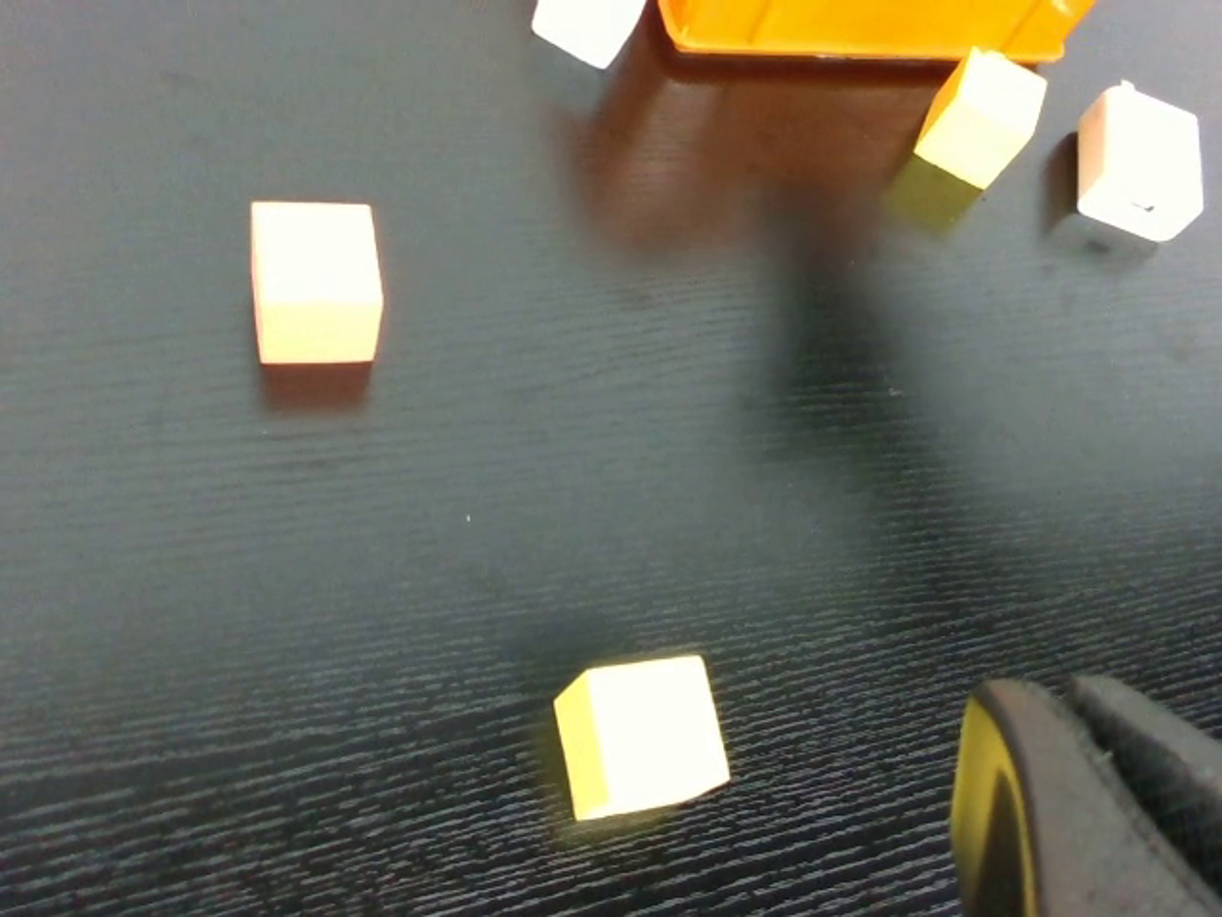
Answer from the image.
1. Turned upside down by a half turn, would the image show the orange cube at column 316, row 277 in its right half?
yes
2. In a mirror-image copy of this picture, where would the yellow block at column 638, row 721 be relative to the orange cube at column 316, row 277: right or left?
left
